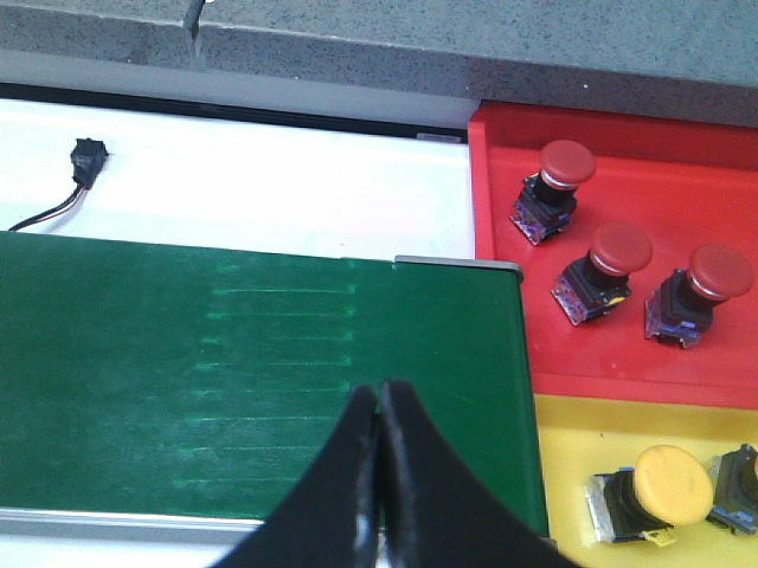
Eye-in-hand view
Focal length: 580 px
The yellow button near (672, 484) relative to the end effector axis, up/down, as seen from the wrist camera?
About 125mm down.
For alignment with the yellow button near (672, 484), what lateral step should the arm take?
Roughly 139mm right for the yellow button near (672, 484).
How far must the fingertips go to be at the red button near (566, 160)?
324mm in a straight line.
What is the lateral distance, with direction, from the gripper tips to the green conveyor belt near (178, 379)?
Should be 105mm left.
For alignment with the yellow tray near (590, 437), how should the TCP move sideways and vertically in the tool frame?
Roughly 131mm right and 158mm down.
